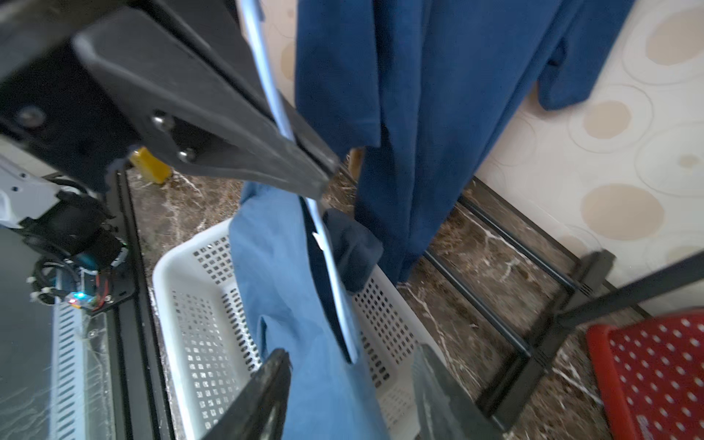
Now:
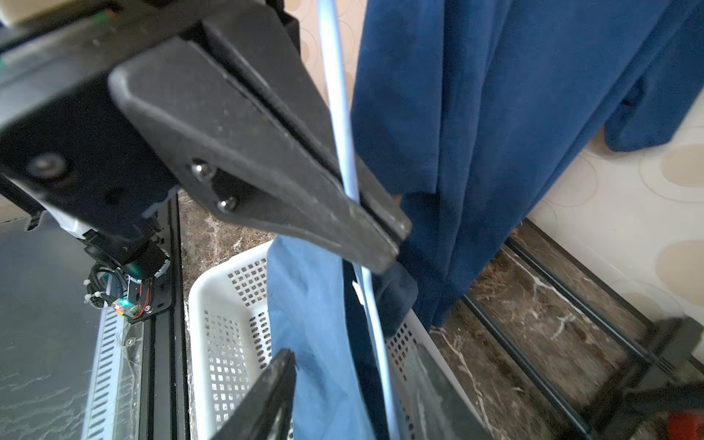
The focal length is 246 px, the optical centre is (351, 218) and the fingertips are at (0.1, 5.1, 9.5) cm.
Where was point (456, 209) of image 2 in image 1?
[409, 167]
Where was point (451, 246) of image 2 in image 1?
[409, 204]
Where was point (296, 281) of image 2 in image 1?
[261, 247]
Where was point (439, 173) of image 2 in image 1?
[384, 128]
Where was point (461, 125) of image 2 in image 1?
[403, 79]
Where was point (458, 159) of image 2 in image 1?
[405, 114]
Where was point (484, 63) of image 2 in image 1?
[420, 16]
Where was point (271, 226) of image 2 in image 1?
[227, 172]
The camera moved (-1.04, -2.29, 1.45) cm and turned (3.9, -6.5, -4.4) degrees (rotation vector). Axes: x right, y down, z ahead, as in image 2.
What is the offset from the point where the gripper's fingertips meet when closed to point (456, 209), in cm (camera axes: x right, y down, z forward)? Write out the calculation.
Same point in image 1: (409, 167)
Lens distortion: small, but non-square pixels can throw off triangulation
Depth by eye ≈ 25.5 cm
Right of the camera = (x - centre x) · depth / focal length = (456 - 351) · 25.5 / 246 = 10.9 cm
Down from the camera = (y - centre y) · depth / focal length = (209 - 218) · 25.5 / 246 = -0.9 cm
From the fingertips = (right, down, depth) - fingertips = (10.9, -0.9, 25.5) - (0.1, 5.1, 9.5) = (10.8, -6.0, 16.0) cm
Between the fingers? no
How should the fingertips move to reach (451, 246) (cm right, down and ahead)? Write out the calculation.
Same point in image 1: (409, 204)
Lens distortion: small, but non-square pixels can throw off triangulation
Depth by eye ≈ 31.3 cm
Right of the camera ≈ 12.7 cm
Down from the camera ≈ 3.3 cm
From the fingertips = (right, down, depth) - fingertips = (12.7, 3.3, 31.3) - (0.1, 5.1, 9.5) = (12.6, -1.8, 21.8) cm
Between the fingers? no
